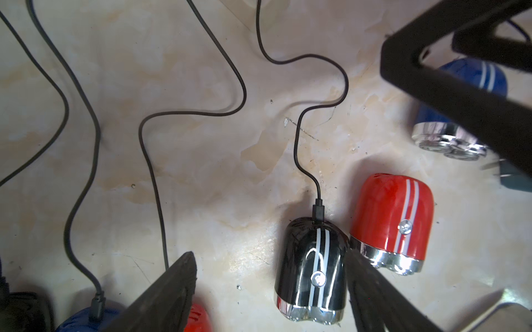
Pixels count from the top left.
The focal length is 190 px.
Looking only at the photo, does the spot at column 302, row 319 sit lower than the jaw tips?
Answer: yes
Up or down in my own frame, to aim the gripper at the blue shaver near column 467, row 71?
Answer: up
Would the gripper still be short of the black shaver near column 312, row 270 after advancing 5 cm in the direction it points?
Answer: no
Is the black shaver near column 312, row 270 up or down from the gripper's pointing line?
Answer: down
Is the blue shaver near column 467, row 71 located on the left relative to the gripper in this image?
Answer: no
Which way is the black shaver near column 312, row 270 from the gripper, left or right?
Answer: right
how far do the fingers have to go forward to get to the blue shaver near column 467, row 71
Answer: 9.2 cm
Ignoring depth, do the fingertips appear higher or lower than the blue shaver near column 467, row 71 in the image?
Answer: lower
